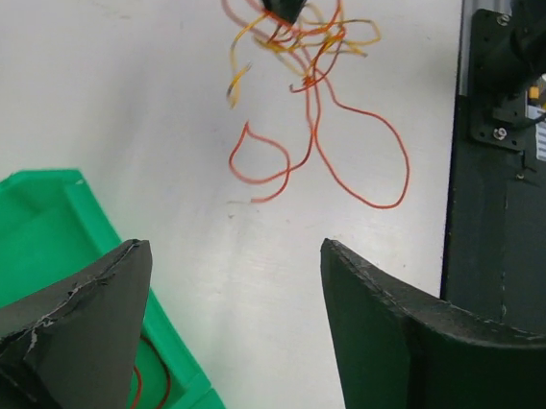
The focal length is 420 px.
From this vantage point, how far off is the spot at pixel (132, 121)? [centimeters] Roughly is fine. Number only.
45
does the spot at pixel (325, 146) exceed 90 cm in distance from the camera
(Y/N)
N
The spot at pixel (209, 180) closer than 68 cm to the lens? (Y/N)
Y
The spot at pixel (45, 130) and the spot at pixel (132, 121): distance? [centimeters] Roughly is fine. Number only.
9
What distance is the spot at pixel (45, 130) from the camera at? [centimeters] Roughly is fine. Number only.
43
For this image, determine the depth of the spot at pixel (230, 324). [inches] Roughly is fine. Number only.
16
